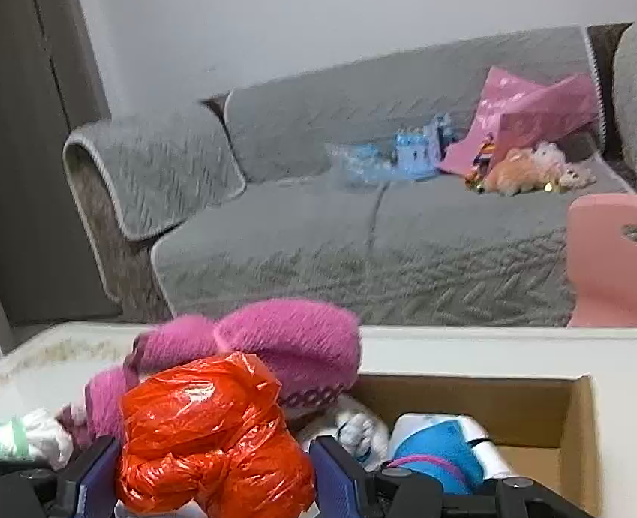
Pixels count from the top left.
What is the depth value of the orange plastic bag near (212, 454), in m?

Around 0.131 m.

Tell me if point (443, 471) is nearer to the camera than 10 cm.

Nope.

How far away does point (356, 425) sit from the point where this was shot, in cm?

Around 26.6 cm.

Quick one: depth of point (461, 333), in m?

Around 0.454 m.

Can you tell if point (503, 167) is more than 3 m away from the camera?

Nope.

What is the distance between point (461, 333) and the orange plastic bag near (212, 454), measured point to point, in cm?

Around 35.4 cm.

